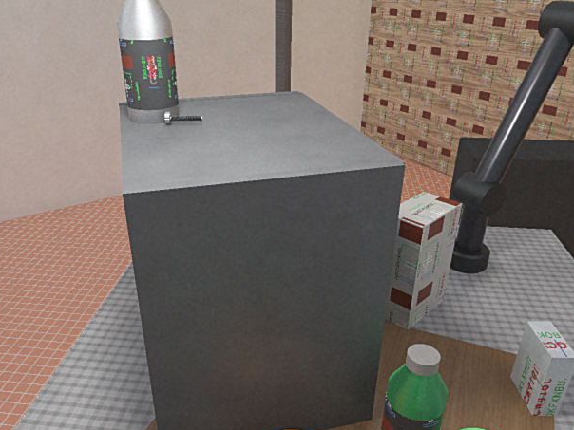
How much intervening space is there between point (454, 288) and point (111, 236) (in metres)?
2.263

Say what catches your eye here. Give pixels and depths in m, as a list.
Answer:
- box (421,257): 0.689 m
- bottle (146,53): 0.532 m

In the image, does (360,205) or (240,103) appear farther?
(240,103)

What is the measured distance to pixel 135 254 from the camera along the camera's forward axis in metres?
0.413

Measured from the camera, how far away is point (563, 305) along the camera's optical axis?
31.61 inches

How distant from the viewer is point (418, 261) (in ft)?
2.252

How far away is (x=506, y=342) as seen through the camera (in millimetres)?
720

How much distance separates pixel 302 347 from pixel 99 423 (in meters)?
0.262

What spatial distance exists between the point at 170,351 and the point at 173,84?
0.943 feet

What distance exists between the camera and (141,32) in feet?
1.716

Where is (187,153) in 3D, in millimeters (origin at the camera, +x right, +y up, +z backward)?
(-93, 57, -476)

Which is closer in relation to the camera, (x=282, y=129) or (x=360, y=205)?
(x=360, y=205)

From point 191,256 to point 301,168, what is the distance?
0.120 meters

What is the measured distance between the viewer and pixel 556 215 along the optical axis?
196.7 cm

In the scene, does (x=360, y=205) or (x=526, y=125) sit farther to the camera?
(x=526, y=125)

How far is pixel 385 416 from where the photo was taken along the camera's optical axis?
513 mm

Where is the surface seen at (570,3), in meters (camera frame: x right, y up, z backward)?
(0.407, 0.304, -0.774)

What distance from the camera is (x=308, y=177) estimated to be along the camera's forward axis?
0.429m
